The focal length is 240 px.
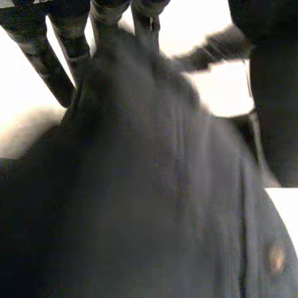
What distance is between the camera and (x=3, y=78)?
59.8cm

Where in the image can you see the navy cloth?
[140, 205]

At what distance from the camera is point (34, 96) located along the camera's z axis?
2.148 ft

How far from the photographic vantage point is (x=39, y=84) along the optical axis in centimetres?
66.8

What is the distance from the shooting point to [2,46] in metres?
0.601
